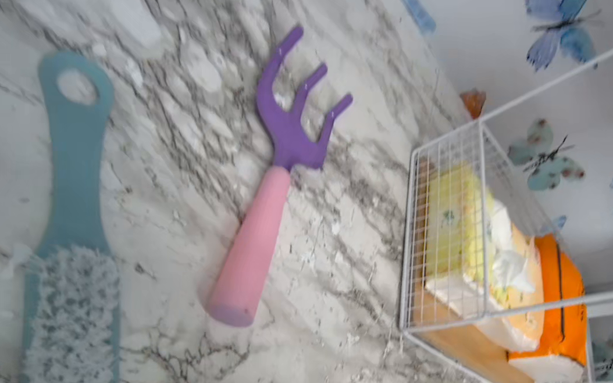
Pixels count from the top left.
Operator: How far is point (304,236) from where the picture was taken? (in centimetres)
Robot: I'd estimate 28.6 centimetres.
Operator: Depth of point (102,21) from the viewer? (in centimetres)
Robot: I'd estimate 24.0 centimetres.
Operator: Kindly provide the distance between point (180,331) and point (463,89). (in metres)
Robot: Somewhere around 0.560 metres.
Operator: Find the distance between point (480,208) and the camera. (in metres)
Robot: 0.338 metres, roughly.
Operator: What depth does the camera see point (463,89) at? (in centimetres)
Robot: Estimated at 61.7 centimetres.
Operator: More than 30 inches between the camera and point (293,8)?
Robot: No
